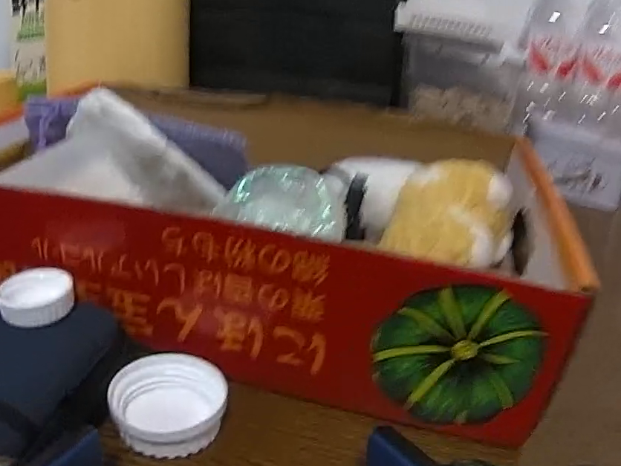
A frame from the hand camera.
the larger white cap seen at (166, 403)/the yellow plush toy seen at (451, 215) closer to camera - The larger white cap.
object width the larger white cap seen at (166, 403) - 3.9 cm.
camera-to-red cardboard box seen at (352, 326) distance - 18.0 cm.
